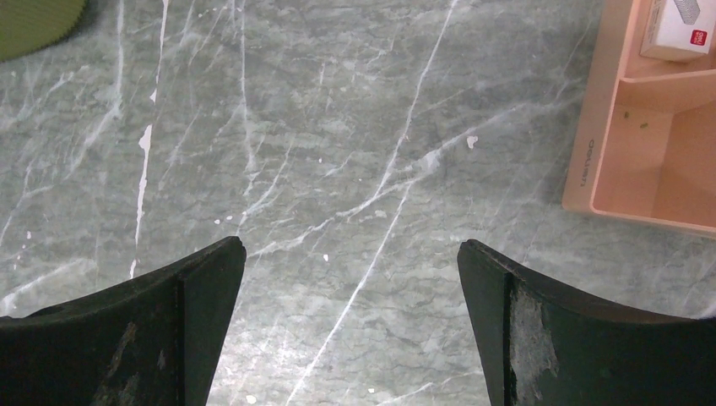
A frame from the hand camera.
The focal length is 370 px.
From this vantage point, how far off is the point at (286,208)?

Depth: 28.9 centimetres.

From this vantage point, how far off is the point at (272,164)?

Depth: 29.0 centimetres.

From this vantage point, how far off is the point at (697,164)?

Depth: 22.4 centimetres.

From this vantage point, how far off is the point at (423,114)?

Depth: 27.7 centimetres.

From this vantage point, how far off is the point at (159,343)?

Depth: 8.9 centimetres.

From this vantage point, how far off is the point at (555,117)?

Depth: 26.6 centimetres.

